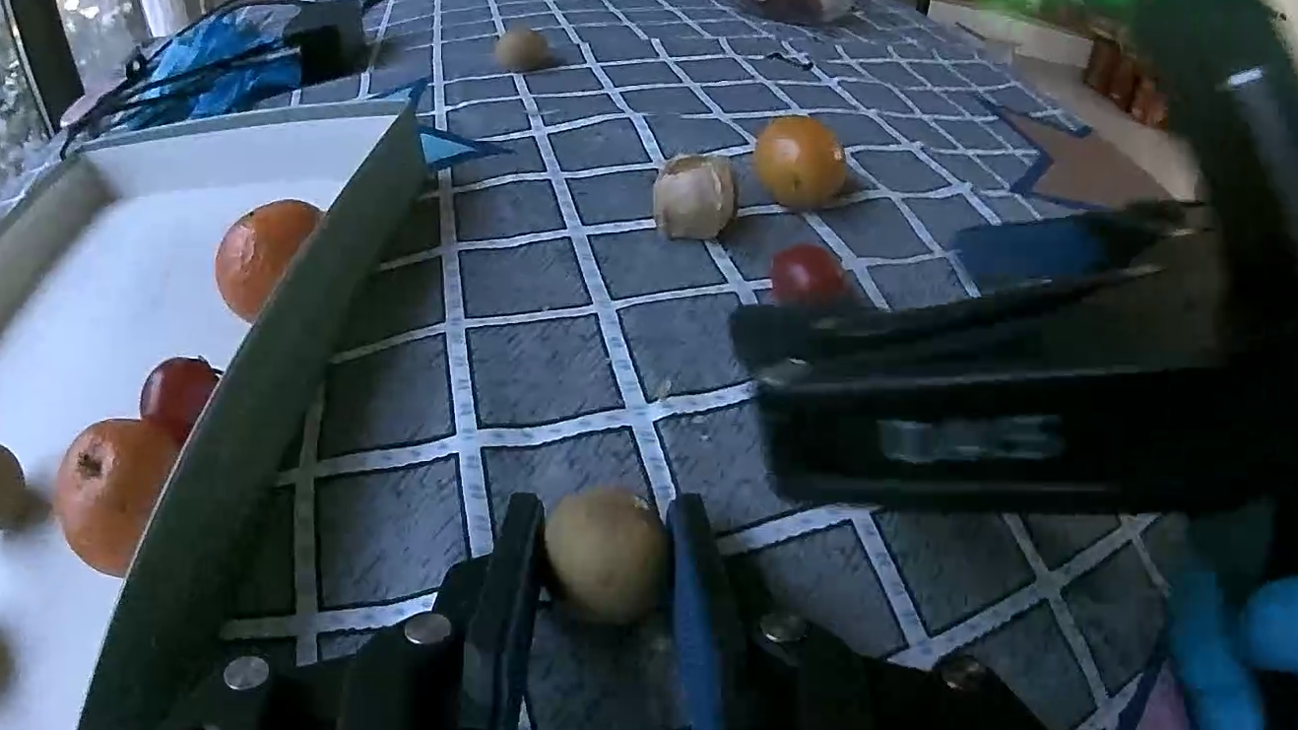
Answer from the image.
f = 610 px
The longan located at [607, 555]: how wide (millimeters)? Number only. 22
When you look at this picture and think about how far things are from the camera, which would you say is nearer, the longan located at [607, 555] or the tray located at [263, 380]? longan
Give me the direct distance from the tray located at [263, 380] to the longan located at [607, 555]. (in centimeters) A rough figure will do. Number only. 9
